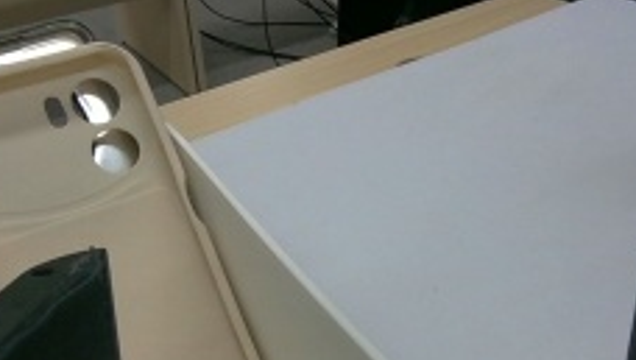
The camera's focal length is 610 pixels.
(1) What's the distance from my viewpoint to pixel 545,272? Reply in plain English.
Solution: Maybe 12.6 inches.
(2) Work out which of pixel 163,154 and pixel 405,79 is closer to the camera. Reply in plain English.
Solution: Pixel 163,154 is closer.
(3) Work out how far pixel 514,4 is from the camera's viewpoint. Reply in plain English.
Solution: Estimated at 26.9 inches.
